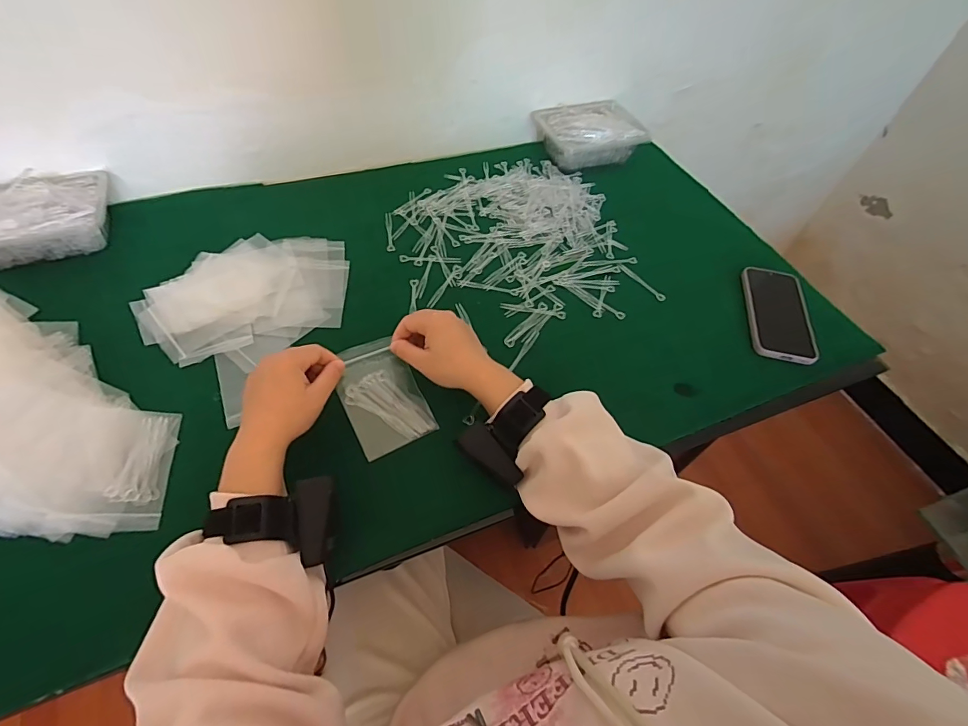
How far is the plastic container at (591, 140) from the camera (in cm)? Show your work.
Edge pixels: (543, 144), (644, 126)
Actual size ≈ 18.3 cm
Apparent size = √((644 − 543)² + (144 − 126)²) = 103 px
Focal length ≈ 450 px
Depth = focal length × actual size / apparent size = 450 × 18.3 / 103 = 80.0 cm
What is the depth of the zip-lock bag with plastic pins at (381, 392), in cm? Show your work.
Edge pixels: (355, 346), (403, 446)
Actual size ≈ 11.9 cm
Apparent size = √((403 − 355)² + (446 − 346)²) = 111 px
Depth = focal length × actual size / apparent size = 450 × 11.9 / 111 = 48.2 cm
